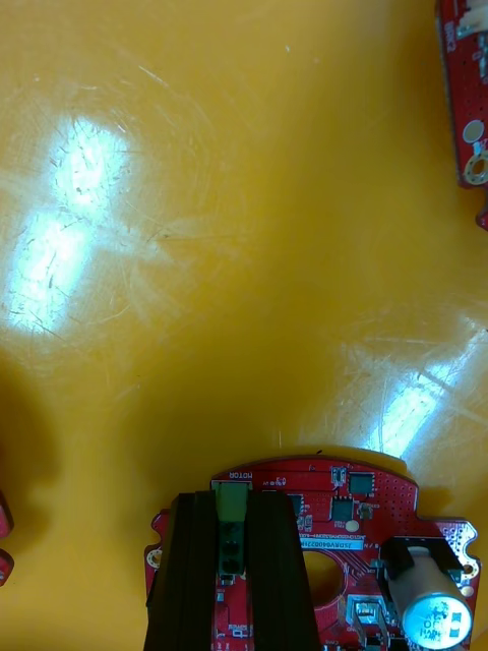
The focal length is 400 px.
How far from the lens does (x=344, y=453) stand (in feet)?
0.339

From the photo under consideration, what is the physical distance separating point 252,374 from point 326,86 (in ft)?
0.203

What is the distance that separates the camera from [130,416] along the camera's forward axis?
0.099 metres

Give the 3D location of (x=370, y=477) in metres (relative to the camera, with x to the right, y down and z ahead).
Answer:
(0.036, 0.042, 0.104)

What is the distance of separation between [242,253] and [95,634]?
133 mm

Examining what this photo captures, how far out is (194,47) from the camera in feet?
0.235

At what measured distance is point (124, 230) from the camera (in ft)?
0.273

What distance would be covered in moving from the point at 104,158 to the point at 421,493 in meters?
0.115

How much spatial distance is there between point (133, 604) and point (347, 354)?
10.4cm

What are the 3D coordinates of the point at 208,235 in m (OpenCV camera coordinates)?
(-0.005, -0.017, 0.084)

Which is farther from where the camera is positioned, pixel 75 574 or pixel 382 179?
pixel 75 574

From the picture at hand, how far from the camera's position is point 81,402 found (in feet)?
0.320

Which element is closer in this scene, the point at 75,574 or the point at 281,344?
the point at 281,344

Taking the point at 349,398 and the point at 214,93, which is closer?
the point at 214,93

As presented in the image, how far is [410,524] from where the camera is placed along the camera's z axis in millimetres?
108

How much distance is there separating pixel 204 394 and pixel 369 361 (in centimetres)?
4.0

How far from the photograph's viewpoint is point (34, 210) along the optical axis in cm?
8.2

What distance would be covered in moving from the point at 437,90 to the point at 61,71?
0.070 meters

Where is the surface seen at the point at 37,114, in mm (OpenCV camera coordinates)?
(-38, -38, 75)

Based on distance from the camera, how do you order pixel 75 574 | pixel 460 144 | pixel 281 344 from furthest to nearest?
pixel 75 574 > pixel 281 344 > pixel 460 144

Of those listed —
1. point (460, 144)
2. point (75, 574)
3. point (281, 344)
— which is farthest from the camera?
point (75, 574)

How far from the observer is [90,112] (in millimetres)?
75

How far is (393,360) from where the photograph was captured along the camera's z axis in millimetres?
94
